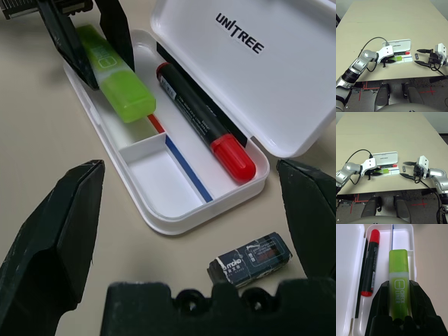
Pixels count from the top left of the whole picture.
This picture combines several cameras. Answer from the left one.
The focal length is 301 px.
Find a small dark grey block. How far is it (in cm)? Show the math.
Location: (253, 258)
Opposite edges: (212, 281), (286, 245)
Span in the image = √((286 − 212)² + (281 − 245)²) = 82 px
Physical span ≈ 4.3 cm
Distance = focal length × physical span / span in the image = 301 × 4.3 / 82 = 15.8 cm
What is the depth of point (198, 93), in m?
0.23
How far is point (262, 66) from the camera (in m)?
0.20
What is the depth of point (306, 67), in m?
0.18
